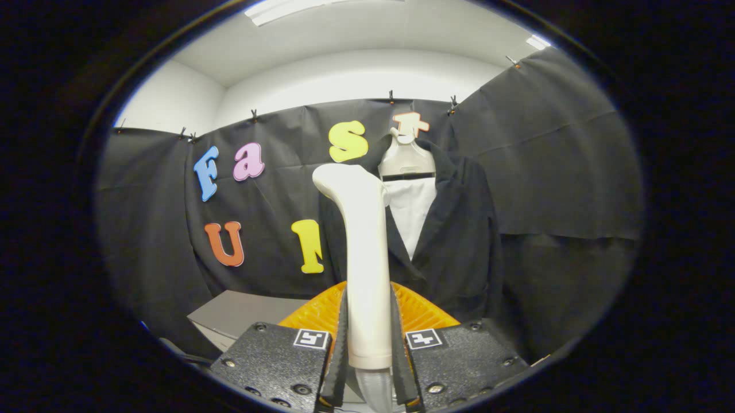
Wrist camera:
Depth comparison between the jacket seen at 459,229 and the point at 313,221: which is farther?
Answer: The point at 313,221.
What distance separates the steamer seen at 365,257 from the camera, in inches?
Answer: 4.7 inches.
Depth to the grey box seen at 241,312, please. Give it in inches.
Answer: 15.5 inches.
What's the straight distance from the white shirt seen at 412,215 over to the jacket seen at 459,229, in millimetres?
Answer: 109 millimetres.
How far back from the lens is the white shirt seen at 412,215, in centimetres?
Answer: 37.0 centimetres.
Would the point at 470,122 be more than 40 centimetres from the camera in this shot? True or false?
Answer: True.
